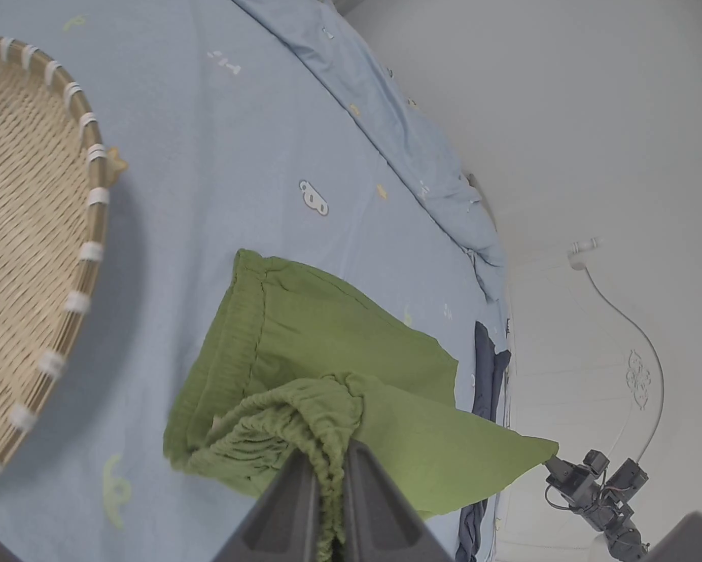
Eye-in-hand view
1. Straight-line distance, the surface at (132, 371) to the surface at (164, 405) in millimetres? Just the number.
33
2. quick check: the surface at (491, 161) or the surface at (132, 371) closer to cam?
surface at (132, 371)
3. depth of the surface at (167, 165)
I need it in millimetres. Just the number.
189
